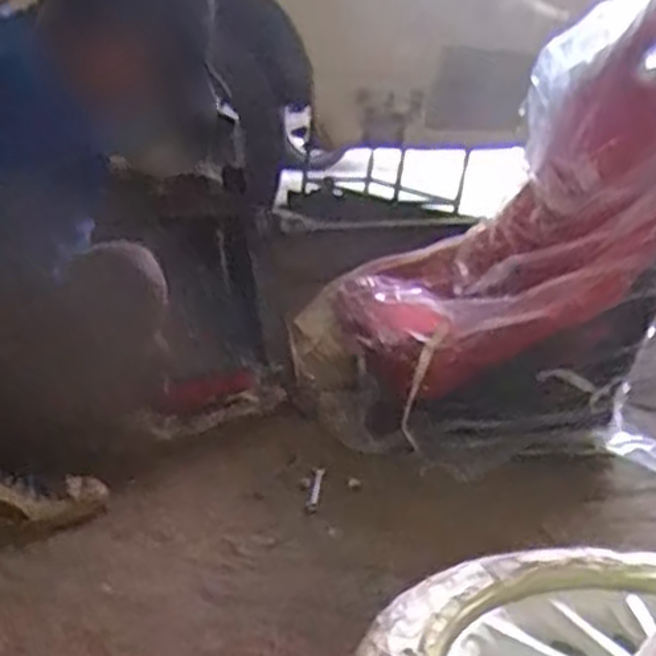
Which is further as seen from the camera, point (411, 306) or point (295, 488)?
point (411, 306)

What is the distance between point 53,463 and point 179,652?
24.01 inches

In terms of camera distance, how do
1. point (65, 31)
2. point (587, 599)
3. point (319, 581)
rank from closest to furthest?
1. point (587, 599)
2. point (65, 31)
3. point (319, 581)

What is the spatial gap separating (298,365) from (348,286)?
0.217 m

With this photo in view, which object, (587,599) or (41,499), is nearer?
(587,599)

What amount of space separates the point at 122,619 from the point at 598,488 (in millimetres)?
948

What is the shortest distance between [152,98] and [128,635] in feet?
2.414

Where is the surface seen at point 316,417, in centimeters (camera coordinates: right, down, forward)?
(-2.3, 18.6, 182.4)

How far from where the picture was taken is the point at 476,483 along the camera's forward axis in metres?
1.601

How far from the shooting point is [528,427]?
5.674 feet

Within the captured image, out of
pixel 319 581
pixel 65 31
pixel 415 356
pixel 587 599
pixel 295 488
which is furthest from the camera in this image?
pixel 415 356

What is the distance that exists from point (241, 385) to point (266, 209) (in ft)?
1.504

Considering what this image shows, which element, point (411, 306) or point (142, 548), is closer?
point (142, 548)

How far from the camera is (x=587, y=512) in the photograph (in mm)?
1586

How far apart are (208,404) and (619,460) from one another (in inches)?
32.11

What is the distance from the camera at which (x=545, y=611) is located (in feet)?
2.835

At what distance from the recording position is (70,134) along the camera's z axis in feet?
4.368

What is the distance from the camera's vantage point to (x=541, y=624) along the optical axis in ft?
2.799

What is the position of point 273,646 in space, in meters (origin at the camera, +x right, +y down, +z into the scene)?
(-0.069, 0.400, 1.085)

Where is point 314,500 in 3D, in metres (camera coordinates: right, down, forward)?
(-0.024, 0.293, 1.485)

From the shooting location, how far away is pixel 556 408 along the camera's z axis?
1.740 meters

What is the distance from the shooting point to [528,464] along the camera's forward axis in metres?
1.677

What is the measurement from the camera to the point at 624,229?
170.6 centimetres
